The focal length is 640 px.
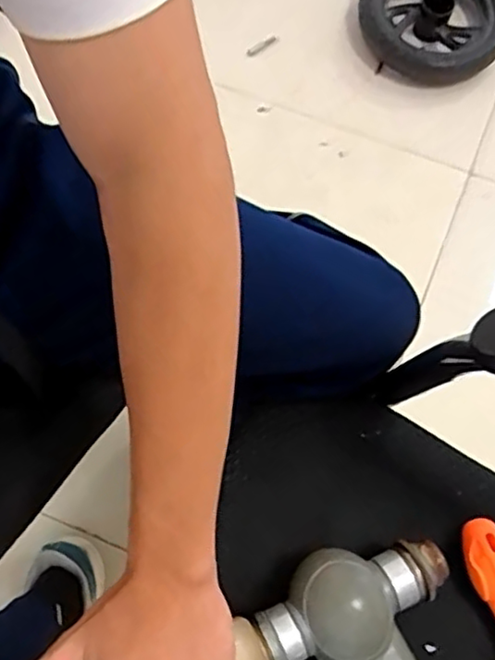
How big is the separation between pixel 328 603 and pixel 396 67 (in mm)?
1031

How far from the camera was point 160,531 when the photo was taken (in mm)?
355

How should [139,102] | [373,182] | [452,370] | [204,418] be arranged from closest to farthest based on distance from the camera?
1. [139,102]
2. [204,418]
3. [452,370]
4. [373,182]

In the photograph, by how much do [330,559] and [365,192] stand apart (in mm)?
853

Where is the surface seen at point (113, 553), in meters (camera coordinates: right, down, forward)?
(-0.191, 0.318, 0.877)

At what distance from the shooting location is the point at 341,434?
1.654 feet

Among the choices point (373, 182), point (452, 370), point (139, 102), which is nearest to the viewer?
point (139, 102)

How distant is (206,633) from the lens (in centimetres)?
35.9

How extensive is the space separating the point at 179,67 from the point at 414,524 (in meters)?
0.355

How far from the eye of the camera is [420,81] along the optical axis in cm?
121.3

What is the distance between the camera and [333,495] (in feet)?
1.583

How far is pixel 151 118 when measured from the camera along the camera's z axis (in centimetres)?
28.4

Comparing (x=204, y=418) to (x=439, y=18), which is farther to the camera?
(x=439, y=18)

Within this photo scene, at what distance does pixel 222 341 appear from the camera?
33.3cm

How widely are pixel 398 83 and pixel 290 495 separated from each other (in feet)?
3.169

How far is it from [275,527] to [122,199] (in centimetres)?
28.0

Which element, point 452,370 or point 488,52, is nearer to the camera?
point 452,370

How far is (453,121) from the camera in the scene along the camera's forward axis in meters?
1.196

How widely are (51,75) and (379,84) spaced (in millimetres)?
1089

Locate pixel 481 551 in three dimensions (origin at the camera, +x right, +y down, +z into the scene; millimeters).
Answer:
(167, 158, 452)

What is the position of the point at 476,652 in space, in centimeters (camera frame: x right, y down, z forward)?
(16.7, 23.6, 45.6)

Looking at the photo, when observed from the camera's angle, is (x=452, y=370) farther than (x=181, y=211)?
Yes

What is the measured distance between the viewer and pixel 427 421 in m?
0.518
